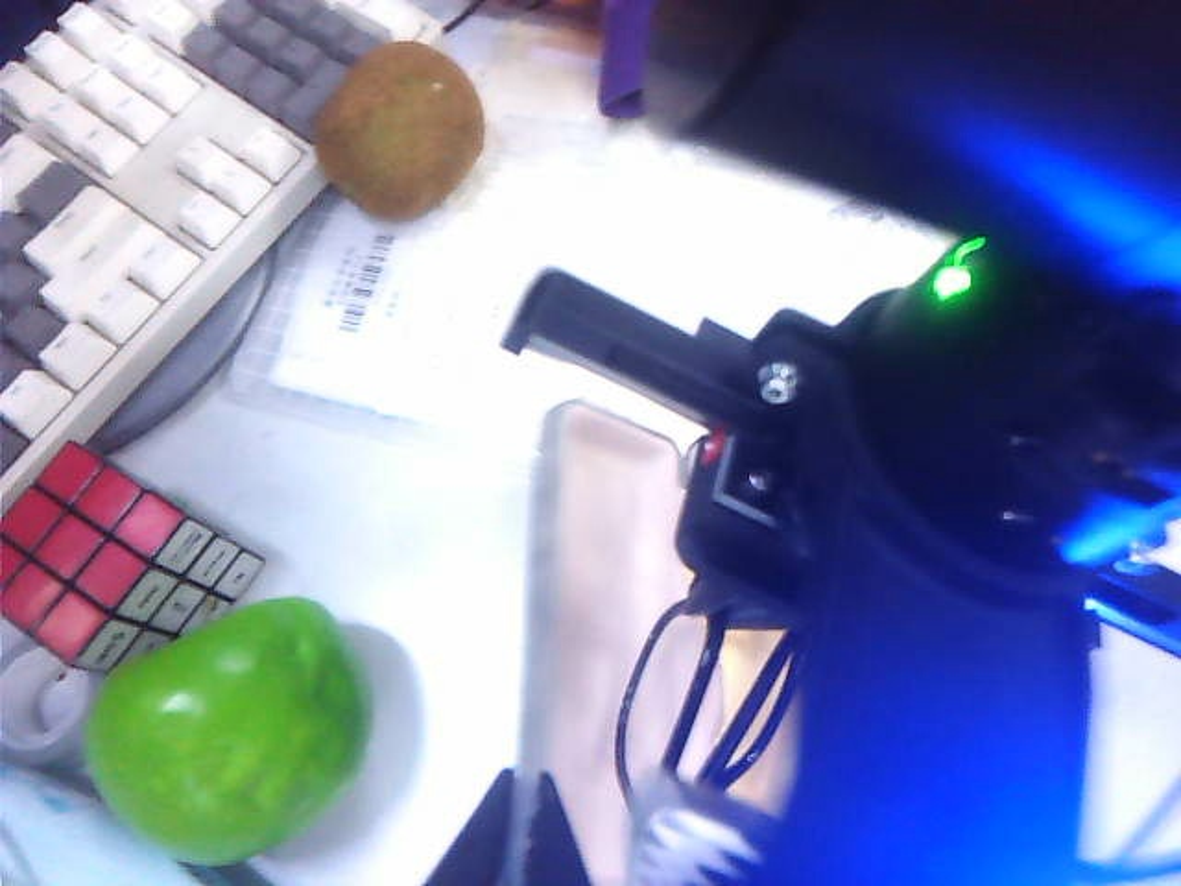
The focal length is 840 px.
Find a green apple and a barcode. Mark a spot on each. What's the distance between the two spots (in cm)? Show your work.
Green apple: pixel (227, 737), depth ≈ 23.2 cm
Barcode: pixel (355, 305), depth ≈ 35.7 cm
Difference in the image plane ≈ 14.0 cm
Depth difference = 35.7 - 23.2 = 12.5 cm
Total distance = √(difference in the image plane² + depth difference²) = √(14.0² + 12.5²) = 18.8 cm
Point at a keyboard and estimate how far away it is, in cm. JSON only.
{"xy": [157, 157], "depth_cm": 35.3}
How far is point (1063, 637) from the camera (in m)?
0.139
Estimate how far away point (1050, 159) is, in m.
0.078
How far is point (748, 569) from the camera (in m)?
0.159
